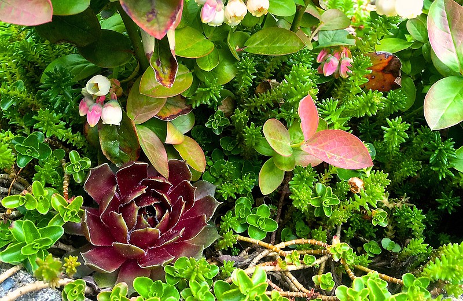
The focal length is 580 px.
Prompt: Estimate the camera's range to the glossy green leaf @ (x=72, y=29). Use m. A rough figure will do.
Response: 0.31

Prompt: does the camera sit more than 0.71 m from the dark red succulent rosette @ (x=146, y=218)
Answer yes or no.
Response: no

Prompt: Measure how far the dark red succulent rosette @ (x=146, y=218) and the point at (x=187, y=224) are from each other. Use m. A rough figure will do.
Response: 0.02

